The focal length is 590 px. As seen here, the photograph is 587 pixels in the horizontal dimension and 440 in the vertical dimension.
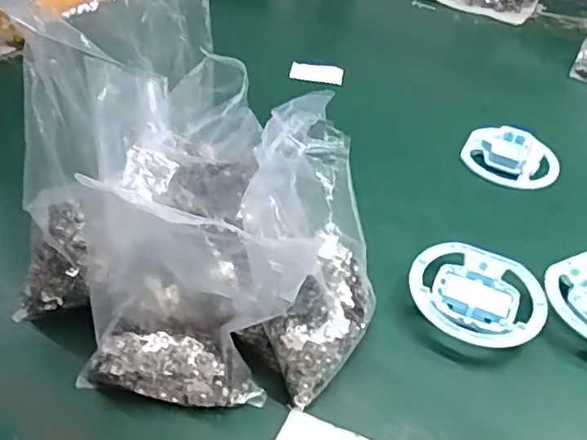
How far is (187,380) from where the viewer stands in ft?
1.305

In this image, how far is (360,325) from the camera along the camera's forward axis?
1.388 feet

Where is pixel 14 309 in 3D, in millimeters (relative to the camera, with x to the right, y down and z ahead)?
(-218, 70, 458)

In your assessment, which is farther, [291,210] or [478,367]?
[478,367]

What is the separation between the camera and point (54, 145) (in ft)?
1.275

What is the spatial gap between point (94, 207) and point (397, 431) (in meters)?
0.259

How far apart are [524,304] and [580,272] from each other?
7.7 centimetres

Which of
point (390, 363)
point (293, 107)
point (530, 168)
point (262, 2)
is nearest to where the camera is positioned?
point (293, 107)

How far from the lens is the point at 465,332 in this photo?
17.47 inches

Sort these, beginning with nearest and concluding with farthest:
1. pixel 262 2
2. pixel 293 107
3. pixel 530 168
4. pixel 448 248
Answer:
pixel 293 107 → pixel 448 248 → pixel 530 168 → pixel 262 2

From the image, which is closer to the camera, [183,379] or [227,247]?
[227,247]

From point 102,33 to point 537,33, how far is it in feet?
2.546

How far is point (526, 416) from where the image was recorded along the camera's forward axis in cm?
41.6

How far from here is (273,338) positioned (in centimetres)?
40.1

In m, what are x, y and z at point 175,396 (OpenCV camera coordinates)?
(-0.079, 0.118, 0.393)

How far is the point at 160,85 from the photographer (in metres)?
0.434

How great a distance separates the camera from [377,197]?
0.621 m

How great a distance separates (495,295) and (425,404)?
0.117 metres

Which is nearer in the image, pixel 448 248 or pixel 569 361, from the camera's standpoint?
pixel 569 361

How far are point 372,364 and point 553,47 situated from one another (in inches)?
27.71

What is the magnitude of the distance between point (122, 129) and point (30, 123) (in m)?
0.057

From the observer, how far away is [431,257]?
497mm

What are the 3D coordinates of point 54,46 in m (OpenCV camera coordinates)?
(-0.149, -0.108, 0.365)
